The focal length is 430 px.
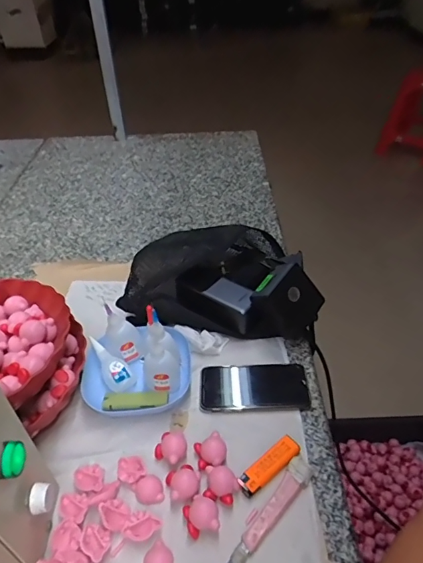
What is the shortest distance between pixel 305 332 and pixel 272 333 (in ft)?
0.15

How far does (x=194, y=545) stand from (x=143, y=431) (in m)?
0.14

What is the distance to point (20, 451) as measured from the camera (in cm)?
34.8

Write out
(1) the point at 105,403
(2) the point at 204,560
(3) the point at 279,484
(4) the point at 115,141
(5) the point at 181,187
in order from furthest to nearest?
(4) the point at 115,141 → (5) the point at 181,187 → (1) the point at 105,403 → (3) the point at 279,484 → (2) the point at 204,560

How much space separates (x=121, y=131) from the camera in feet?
3.98

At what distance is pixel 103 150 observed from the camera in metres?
1.19

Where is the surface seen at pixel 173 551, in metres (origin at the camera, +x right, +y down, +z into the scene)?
(-0.037, 0.262, 0.411)

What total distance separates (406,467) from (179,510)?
0.92 meters

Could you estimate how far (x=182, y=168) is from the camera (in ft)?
3.52

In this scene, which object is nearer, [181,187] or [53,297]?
[53,297]

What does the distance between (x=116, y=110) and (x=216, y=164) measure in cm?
32.3

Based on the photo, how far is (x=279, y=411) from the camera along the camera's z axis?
52.7 cm

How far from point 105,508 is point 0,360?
0.656 feet

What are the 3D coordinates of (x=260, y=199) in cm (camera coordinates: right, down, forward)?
(10.6, -17.7, 93.6)

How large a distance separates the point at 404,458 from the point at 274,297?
0.88m

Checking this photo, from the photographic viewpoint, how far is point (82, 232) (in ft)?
2.83

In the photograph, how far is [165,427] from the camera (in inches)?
20.40

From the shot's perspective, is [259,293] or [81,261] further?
[81,261]

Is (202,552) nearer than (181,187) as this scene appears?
Yes

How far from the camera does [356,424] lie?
1200mm

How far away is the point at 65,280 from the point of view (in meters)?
0.77

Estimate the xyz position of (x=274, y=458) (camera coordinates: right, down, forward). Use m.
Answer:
(0.070, 0.195, 0.468)

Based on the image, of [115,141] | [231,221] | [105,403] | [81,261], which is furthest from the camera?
[115,141]
